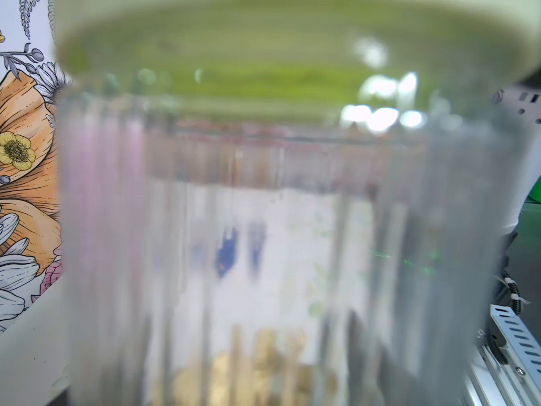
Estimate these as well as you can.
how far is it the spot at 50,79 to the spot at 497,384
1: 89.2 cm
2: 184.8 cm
1

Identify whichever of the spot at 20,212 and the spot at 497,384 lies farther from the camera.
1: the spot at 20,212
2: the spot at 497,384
1

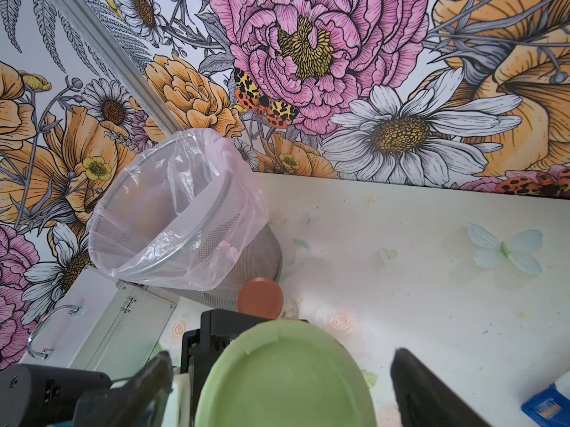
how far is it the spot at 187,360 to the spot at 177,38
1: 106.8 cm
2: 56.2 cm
2

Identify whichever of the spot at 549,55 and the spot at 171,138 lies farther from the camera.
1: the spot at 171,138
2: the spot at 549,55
1

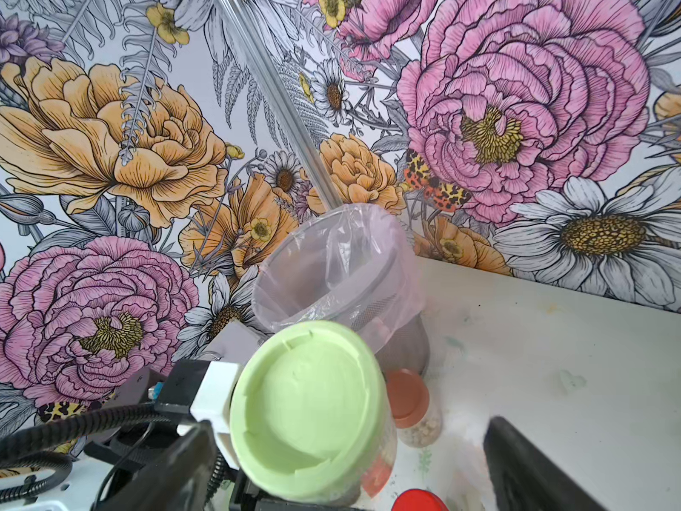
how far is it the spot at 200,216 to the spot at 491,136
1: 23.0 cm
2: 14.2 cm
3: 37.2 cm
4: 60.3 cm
4

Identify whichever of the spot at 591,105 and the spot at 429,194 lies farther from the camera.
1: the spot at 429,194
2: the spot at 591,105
1

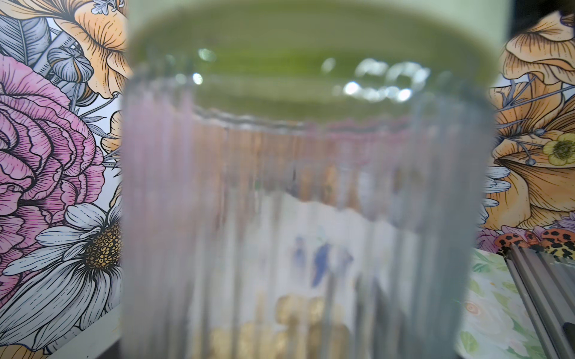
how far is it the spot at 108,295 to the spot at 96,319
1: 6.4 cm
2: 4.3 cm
2

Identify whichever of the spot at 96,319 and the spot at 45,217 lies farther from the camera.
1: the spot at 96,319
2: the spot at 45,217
1

